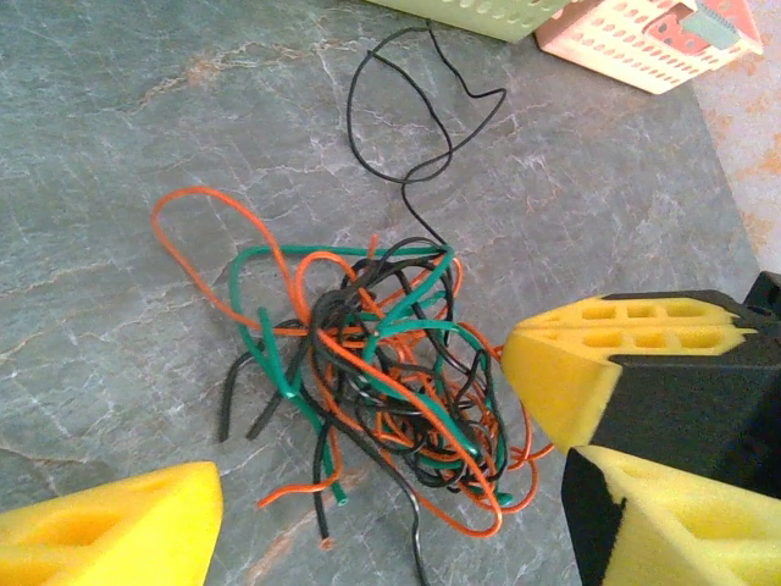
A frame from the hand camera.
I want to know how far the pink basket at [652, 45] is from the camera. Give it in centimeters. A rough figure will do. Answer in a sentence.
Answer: The pink basket sits 36cm from the camera.
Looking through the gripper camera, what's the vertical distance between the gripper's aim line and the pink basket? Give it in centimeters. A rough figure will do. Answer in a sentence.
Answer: On the wrist cam picture, the pink basket is away from where the fingers aim, vertically, by 8cm up.
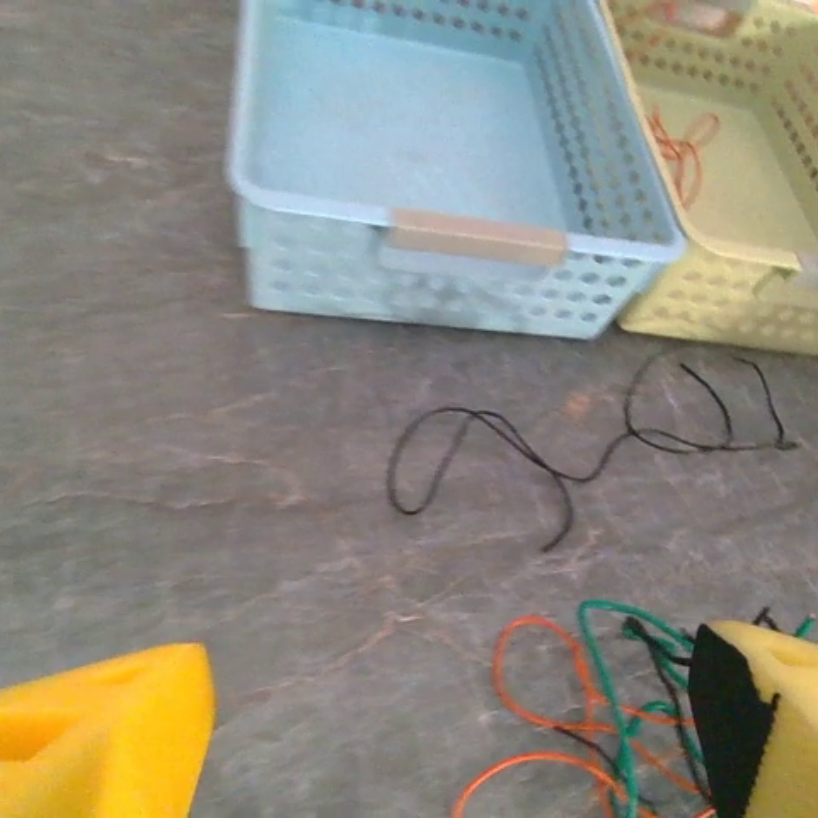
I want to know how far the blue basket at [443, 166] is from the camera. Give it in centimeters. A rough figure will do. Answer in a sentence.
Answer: The blue basket sits 43cm from the camera.
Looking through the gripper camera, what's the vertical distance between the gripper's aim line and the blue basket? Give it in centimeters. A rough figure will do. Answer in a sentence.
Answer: On the wrist cam picture, the blue basket is away from where the fingers aim, vertically, by 3cm up.
